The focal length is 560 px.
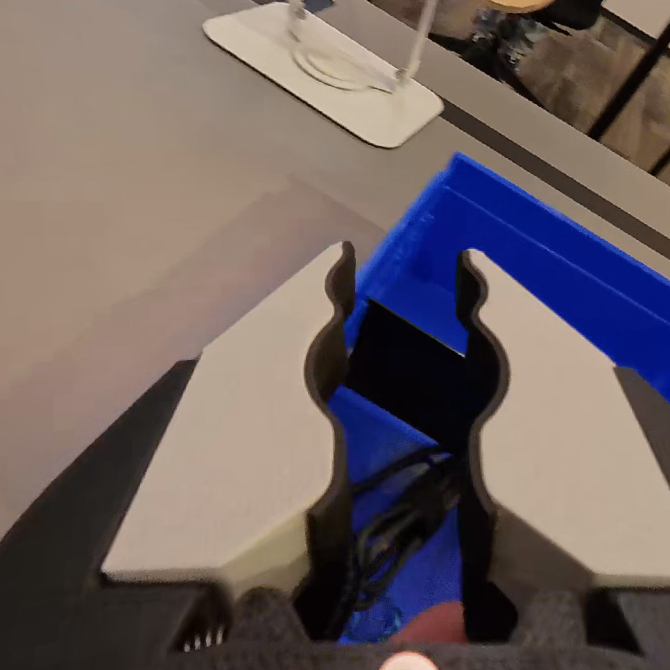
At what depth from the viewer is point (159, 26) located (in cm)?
53.7

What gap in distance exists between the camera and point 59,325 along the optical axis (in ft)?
1.060

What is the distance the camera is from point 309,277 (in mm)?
118

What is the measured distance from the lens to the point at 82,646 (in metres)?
0.062

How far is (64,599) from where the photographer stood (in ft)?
0.217

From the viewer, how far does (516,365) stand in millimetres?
91

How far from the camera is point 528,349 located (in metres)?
0.094

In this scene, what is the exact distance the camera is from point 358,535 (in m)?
0.256
